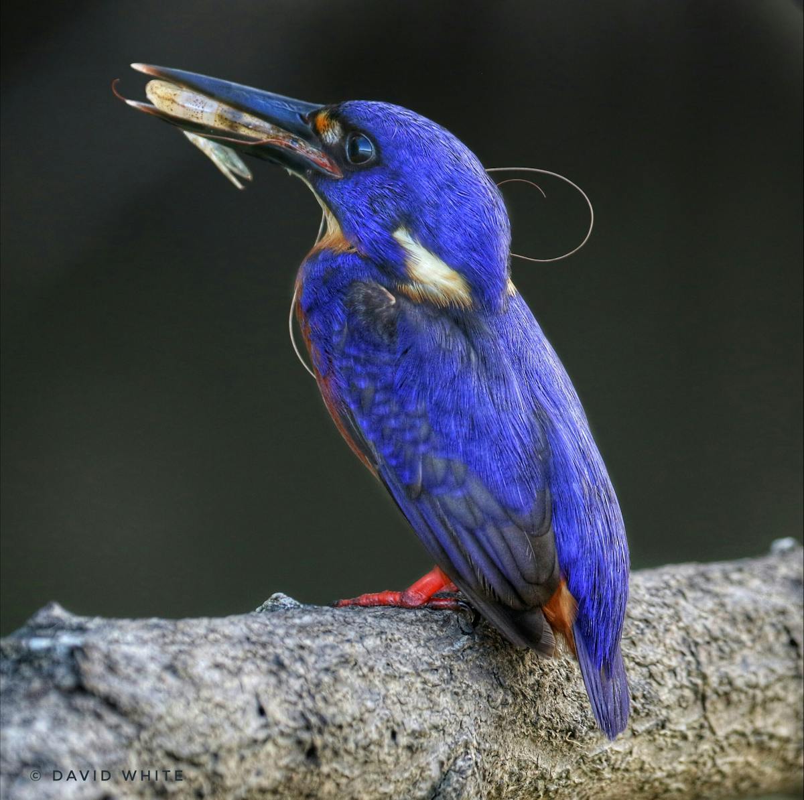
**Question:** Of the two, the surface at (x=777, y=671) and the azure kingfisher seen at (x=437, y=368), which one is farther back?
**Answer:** That's the surface at (x=777, y=671).

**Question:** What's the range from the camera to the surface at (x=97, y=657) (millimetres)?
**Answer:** I'd say 230 millimetres.

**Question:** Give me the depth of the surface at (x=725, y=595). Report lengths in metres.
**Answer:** I'd say 0.338 metres.

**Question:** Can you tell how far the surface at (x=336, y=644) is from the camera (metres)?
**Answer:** Looks like 0.257 metres.

